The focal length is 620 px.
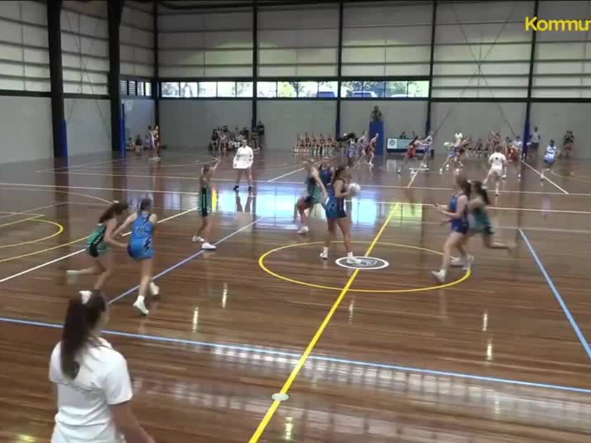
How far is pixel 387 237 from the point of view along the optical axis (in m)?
14.6

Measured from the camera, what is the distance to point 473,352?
7768 millimetres

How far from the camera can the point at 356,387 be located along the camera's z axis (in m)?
6.68

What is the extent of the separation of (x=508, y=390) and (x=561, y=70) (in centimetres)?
3790

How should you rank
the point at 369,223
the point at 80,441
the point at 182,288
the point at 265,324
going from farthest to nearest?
the point at 369,223 > the point at 182,288 > the point at 265,324 > the point at 80,441

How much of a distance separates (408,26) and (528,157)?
38.0 ft

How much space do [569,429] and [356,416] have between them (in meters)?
1.95

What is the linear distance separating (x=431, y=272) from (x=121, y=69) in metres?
35.5

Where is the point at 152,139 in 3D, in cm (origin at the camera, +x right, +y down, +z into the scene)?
(-941, -539, 4038)

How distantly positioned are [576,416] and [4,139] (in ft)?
106

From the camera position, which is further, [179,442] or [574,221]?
[574,221]

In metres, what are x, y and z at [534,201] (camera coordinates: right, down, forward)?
(7.86, -0.66, 20.91)

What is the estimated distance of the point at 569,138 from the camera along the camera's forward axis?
40252mm

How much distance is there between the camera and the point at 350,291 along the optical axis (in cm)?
1020

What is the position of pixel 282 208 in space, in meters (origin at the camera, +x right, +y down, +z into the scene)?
(-0.40, -0.40, 18.56)

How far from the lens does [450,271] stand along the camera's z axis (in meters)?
11.7

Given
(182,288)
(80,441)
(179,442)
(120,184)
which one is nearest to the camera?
(80,441)

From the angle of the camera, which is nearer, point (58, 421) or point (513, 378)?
point (58, 421)

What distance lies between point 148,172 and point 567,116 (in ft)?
90.0

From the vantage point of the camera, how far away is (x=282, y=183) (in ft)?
81.9

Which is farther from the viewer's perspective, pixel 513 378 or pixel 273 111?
pixel 273 111

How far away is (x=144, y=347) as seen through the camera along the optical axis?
7.60 metres

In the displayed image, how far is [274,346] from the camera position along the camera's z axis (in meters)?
7.80
